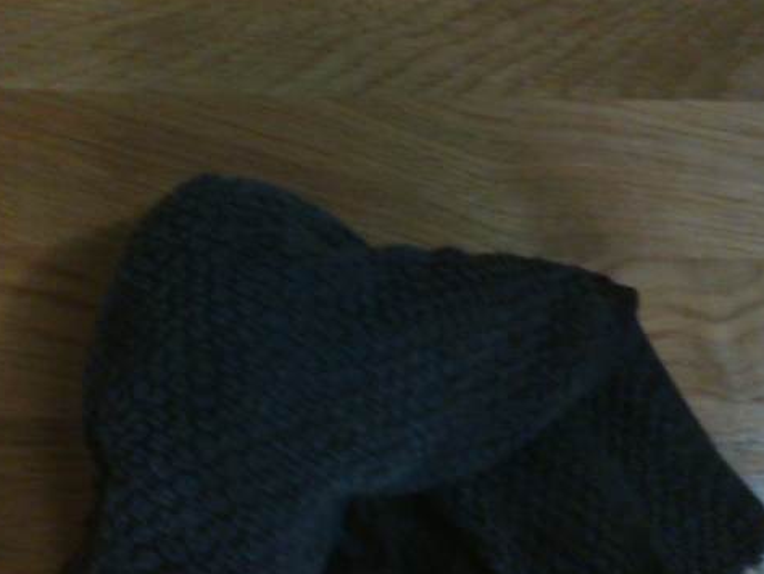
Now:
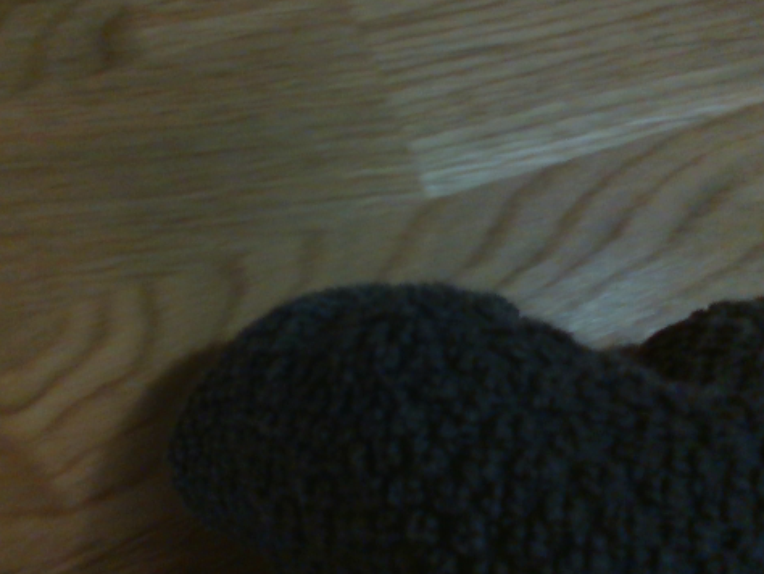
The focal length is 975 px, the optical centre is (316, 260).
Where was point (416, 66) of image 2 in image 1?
out of view
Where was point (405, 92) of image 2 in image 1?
out of view
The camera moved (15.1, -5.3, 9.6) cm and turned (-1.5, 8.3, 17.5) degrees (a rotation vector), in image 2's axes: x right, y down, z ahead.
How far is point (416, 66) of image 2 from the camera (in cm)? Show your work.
Match in image 1: out of view, so can't triangulate
Depth: about 21.8 cm
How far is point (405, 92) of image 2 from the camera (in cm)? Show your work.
Match in image 1: out of view, so can't triangulate
Depth: about 21.7 cm
